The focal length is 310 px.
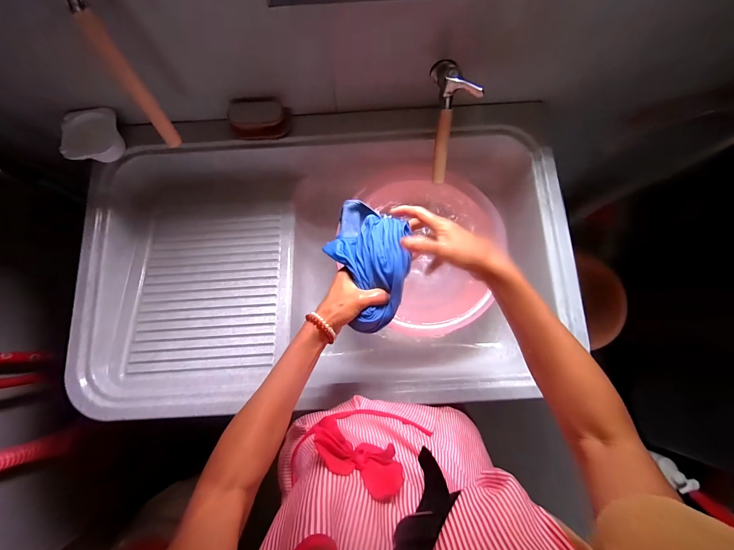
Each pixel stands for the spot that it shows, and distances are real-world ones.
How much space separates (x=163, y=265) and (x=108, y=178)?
18.1cm

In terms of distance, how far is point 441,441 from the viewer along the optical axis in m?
0.392

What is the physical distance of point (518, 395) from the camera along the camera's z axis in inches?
20.05

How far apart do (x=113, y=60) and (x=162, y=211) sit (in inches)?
12.72

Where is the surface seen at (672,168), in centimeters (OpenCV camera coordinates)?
(76.1, -26.5, 77.6)

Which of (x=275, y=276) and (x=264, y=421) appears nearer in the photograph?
(x=264, y=421)

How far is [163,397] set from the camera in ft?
1.675

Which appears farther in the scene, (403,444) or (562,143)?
(562,143)

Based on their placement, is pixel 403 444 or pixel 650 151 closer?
pixel 403 444

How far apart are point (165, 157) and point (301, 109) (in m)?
0.298

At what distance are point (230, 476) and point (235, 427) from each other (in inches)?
1.81

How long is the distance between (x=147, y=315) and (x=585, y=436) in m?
0.688

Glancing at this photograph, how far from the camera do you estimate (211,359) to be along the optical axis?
0.566 m

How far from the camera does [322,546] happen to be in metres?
0.191

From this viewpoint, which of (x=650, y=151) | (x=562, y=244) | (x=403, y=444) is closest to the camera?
(x=403, y=444)

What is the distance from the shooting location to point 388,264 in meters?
0.398

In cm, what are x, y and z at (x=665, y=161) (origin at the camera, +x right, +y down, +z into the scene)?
(74.8, -28.4, 78.1)

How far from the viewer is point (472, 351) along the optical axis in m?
0.705

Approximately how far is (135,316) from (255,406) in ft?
1.306

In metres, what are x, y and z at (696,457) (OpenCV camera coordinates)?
(1.157, 0.641, 1.094)

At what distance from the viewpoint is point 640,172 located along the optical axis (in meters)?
0.840

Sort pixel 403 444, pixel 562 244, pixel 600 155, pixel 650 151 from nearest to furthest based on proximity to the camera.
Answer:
1. pixel 403 444
2. pixel 562 244
3. pixel 650 151
4. pixel 600 155

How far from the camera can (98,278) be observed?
552 millimetres
